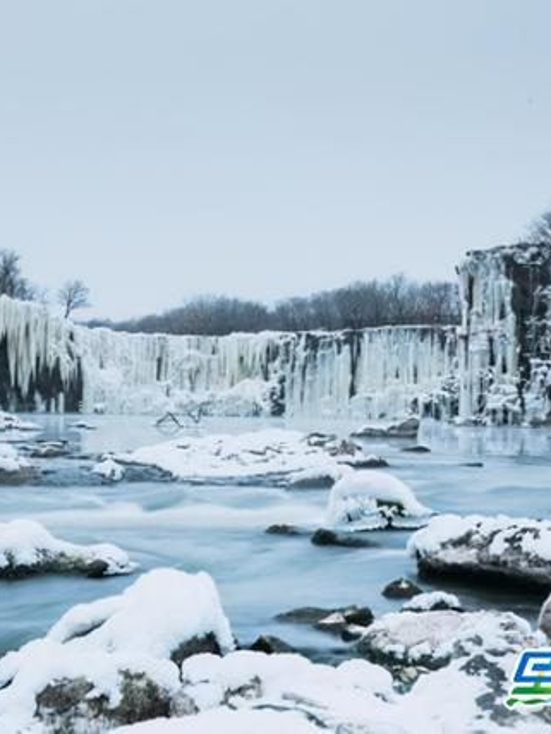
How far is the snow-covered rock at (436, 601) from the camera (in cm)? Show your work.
Edges: (401, 605), (462, 603)
Actual span ~ 33.7 cm
Apparent span = sqrt((462 - 401)**2 + (605 - 603)**2) = 61 px
Focal length ~ 900 px
Distance = focal length * actual span / apparent span = 900 * 33.7 / 61 = 497.2 cm
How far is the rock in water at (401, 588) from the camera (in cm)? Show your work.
Edges: (382, 595), (415, 583)
Actual span ~ 22.6 cm
Apparent span = sqrt((415 - 382)**2 + (595 - 583)**2) = 35 px
Distance = focal length * actual span / apparent span = 900 * 22.6 / 35 = 581.1 cm
